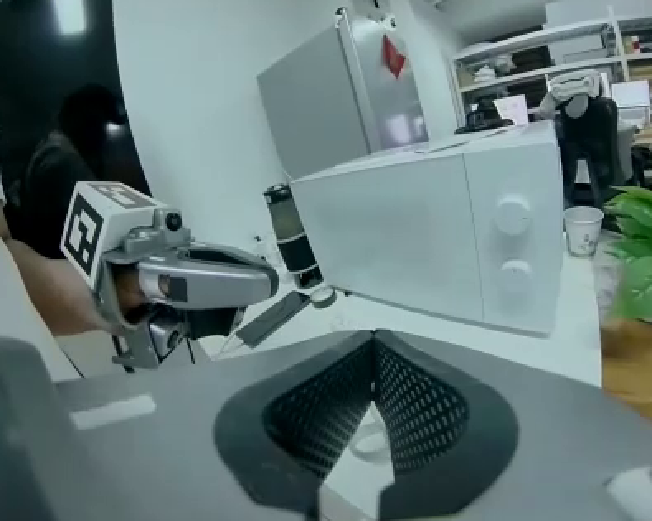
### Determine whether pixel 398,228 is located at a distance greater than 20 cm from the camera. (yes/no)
yes

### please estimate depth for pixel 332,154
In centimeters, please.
90.9 cm

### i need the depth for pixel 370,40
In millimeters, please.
677 mm

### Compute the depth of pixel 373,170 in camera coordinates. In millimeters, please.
326 mm

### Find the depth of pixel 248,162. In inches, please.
42.2 in

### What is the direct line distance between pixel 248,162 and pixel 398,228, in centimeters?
94.5 cm

